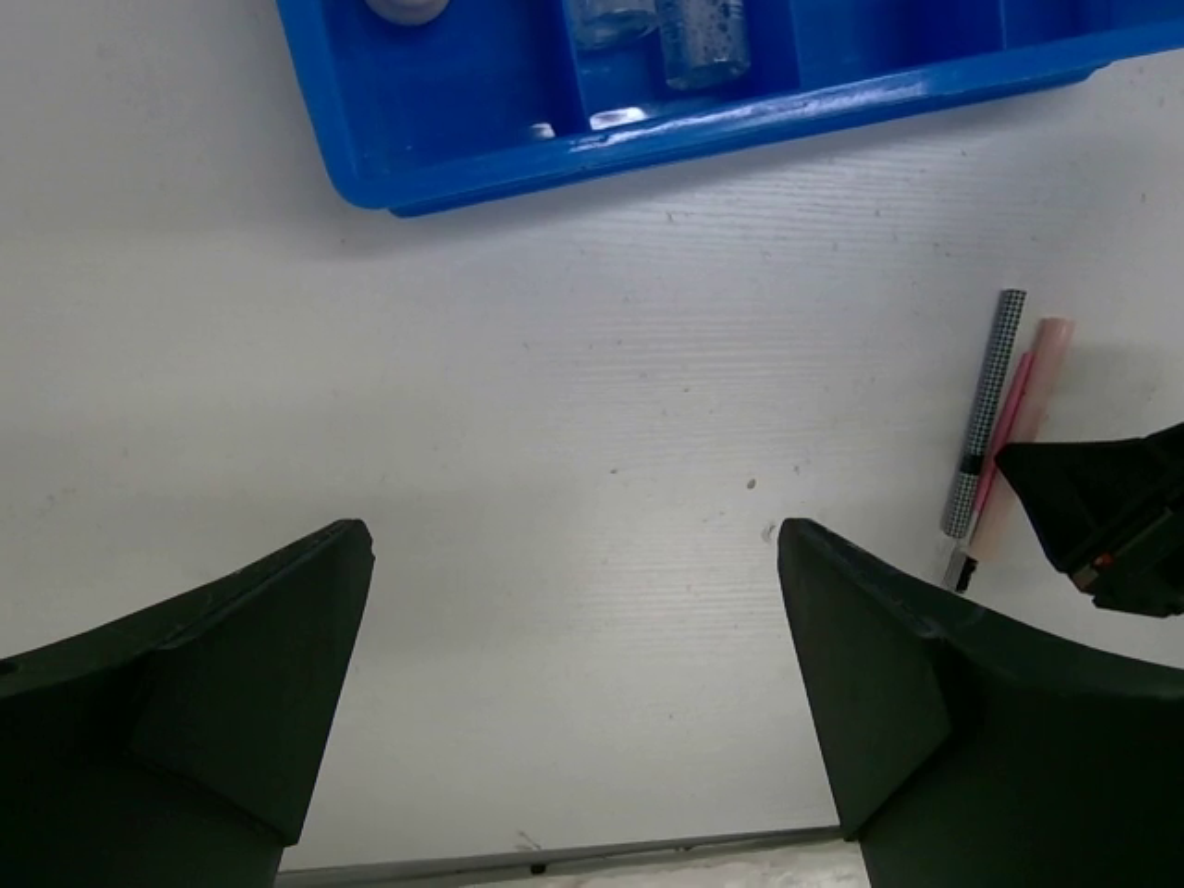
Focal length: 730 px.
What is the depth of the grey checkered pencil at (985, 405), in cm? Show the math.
True size ≈ 12.9 cm
Endpoints: (953, 536), (1014, 290)
Size in the image = √((1014 − 953)² + (536 − 290)²) = 253 px
Distance = focal length × true size / size in the image = 730 × 12.9 / 253 = 37.2 cm
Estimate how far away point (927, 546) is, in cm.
38.6
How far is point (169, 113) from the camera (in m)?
0.303
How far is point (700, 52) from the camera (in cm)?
28.6
